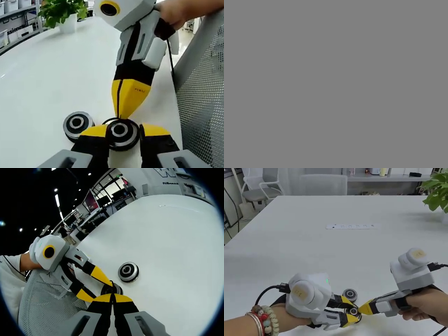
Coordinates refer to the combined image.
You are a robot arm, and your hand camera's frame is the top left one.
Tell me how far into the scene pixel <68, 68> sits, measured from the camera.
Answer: around 30.1 cm
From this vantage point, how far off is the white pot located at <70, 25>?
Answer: around 68.3 cm
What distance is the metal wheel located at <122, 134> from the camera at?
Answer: around 12.3 cm
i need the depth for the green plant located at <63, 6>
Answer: around 56.9 cm
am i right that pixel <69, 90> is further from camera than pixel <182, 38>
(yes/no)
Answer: no
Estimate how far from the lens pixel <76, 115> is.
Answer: around 15.1 cm
